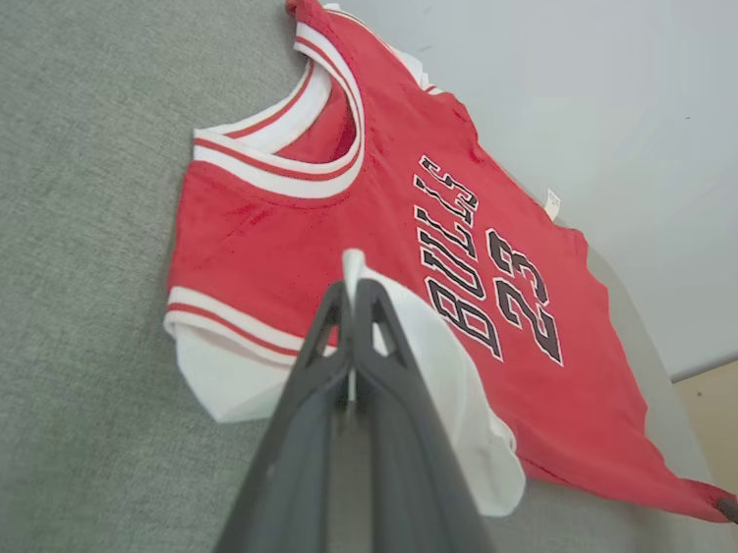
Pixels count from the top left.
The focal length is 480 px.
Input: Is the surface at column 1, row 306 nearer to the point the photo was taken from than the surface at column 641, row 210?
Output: yes
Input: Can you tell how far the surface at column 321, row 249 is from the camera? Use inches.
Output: It's about 8.7 inches away.
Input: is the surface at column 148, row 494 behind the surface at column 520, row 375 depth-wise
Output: no
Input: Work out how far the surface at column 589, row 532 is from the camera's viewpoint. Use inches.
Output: Close to 11.7 inches.
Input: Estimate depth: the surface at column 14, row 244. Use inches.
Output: That's 5.4 inches.
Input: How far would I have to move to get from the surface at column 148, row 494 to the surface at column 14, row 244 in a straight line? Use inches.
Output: It's about 3.4 inches.
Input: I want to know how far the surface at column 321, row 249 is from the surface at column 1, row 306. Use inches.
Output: Looks like 4.9 inches.
